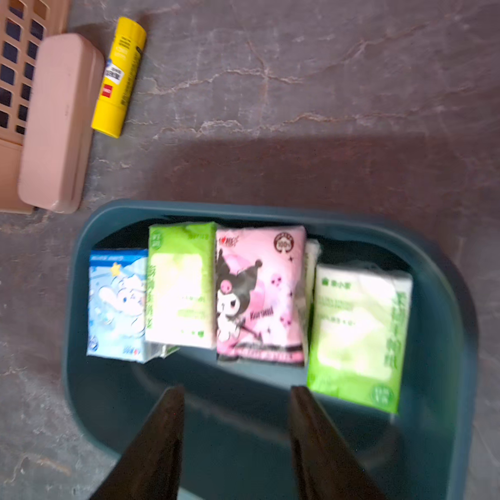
Which way would a fan aimed from the light green pack located at [361, 315] at the pink pack located at [261, 254] push the air, right or left as seen by the camera?
=> left
To retreat from the blue pocket tissue pack located at [116, 303], should a gripper at the image's centre head left or right in the picture?
=> right
From the camera's view, which side of the light green pack located at [361, 315], right or left, is farther from the gripper?
=> right
A hand reaching in from which edge of the photo is less likely to knock the dark teal storage box located at [411, 448], left or right?
=> left
Suppose someone at the camera is told the pink pack located at [261, 254] is leftward of the blue pocket tissue pack located at [116, 303]. Were they told the truth?
=> no
